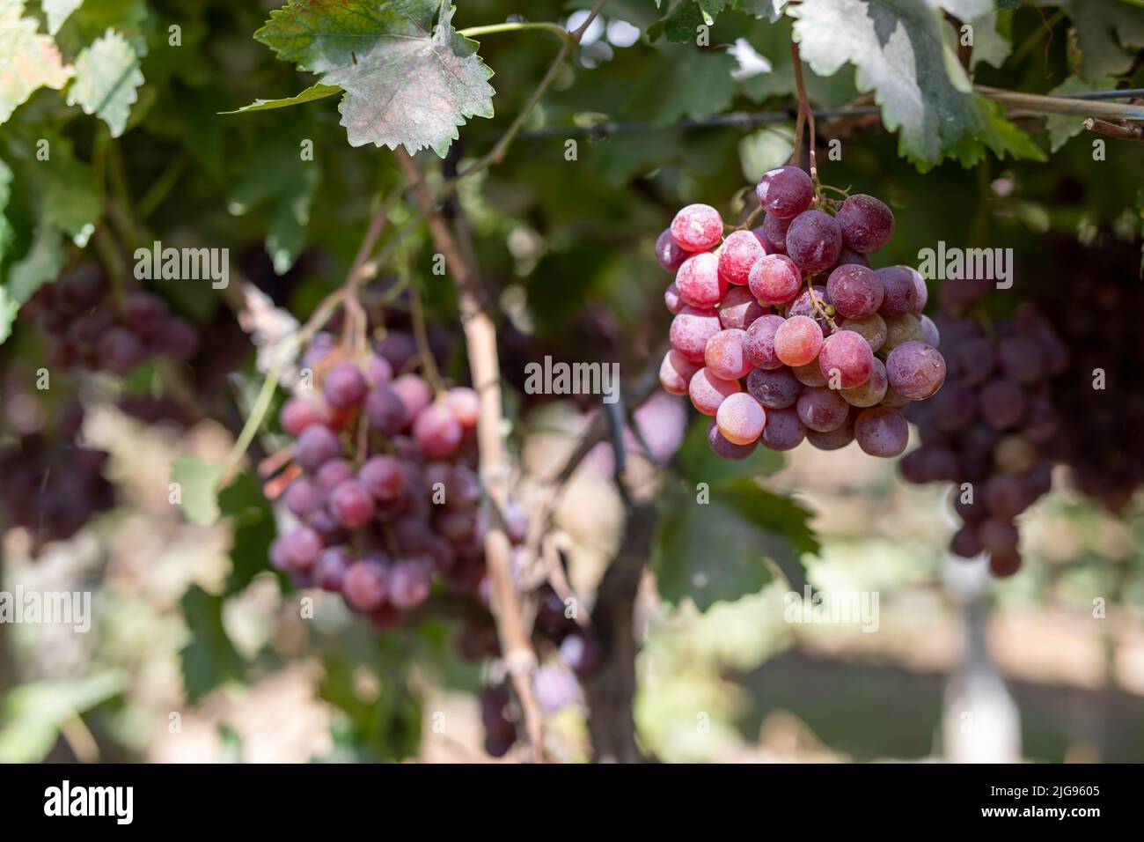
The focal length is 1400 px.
1. Compute the depth of the green grape leaf seen at 289,99 in camera coordinates.
About 560 mm.
2. Is the grape bunch seen at 382,483 nearer than 2000 mm to the camera or not? Reply YES or NO.
YES.
3. Compare the red grape bunch seen at 797,324 with the grape stem seen at 491,455: which one is closer to the camera?
The red grape bunch.
4. Estimate how far from the lens the spot at 250,183 is.
About 802 mm.
